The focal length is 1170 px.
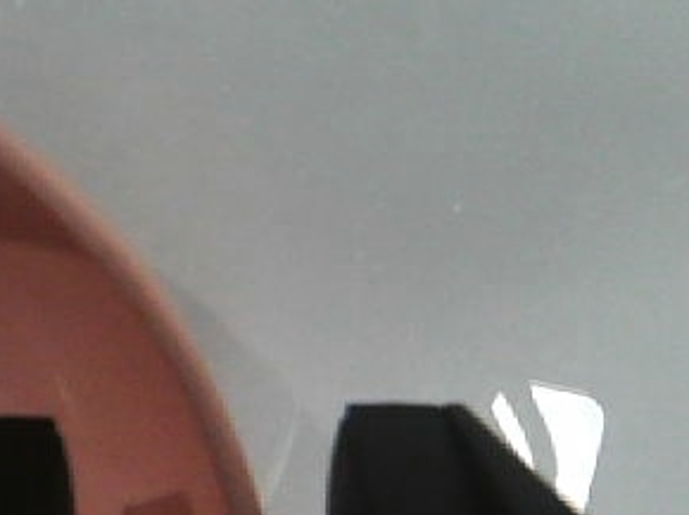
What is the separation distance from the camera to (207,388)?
0.17 m

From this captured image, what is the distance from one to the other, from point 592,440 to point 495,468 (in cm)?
8.7

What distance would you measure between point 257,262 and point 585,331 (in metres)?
0.05

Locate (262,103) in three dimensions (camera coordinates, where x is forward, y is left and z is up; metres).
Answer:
(0.173, 0.012, 0.023)

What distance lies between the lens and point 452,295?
17.9 centimetres

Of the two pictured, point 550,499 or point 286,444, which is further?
point 286,444

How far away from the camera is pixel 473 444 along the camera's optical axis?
108mm

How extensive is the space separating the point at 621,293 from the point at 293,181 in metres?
0.05

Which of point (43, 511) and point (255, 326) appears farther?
point (255, 326)

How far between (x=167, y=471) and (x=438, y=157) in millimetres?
60

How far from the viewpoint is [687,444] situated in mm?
185

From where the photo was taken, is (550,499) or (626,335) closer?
(550,499)

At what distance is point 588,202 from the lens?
0.18 meters

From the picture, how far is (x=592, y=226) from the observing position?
7.02 inches

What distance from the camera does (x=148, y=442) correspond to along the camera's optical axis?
0.538 ft

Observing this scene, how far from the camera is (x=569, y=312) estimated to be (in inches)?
7.10

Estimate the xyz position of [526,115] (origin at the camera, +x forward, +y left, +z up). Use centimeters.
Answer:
(17.5, -2.6, 2.1)

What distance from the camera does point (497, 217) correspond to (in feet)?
0.58

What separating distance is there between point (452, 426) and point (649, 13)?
3.33 inches

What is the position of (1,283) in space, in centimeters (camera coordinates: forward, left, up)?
(16.4, 4.9, -0.4)

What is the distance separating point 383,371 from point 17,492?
9.2 centimetres
